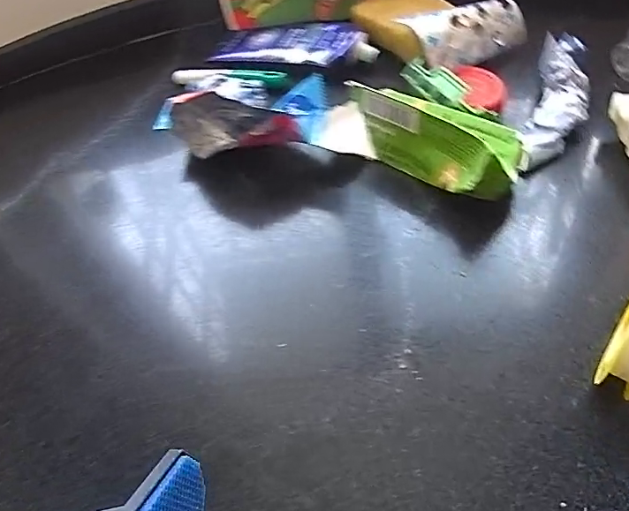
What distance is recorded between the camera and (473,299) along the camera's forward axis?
11.13 inches

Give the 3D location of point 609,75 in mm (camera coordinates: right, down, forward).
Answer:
(227, -151, 373)

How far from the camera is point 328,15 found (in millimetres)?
439

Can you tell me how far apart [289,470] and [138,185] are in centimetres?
22.8

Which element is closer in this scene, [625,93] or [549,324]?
[549,324]

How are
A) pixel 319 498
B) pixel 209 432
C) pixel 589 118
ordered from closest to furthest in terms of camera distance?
1. pixel 319 498
2. pixel 209 432
3. pixel 589 118

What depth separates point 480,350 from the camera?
0.266m

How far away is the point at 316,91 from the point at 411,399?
192 mm

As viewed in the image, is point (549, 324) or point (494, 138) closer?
point (549, 324)

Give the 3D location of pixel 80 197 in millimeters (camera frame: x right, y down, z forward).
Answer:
(-176, -45, 381)

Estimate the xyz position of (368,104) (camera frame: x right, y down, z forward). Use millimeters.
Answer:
(31, -93, 327)

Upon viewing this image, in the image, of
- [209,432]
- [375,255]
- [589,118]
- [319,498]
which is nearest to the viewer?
[319,498]

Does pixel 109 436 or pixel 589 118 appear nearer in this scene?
pixel 109 436

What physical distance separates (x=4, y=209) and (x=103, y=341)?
0.179m

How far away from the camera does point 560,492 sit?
0.218 meters

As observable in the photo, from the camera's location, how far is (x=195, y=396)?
278mm

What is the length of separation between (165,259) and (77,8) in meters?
0.325

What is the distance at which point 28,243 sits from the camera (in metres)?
0.366

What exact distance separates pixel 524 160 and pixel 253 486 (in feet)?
0.816

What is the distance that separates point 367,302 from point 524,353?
0.088 meters

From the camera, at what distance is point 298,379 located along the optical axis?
0.900ft

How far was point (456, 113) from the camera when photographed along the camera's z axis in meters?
0.321

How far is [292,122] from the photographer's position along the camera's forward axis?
32.5 centimetres
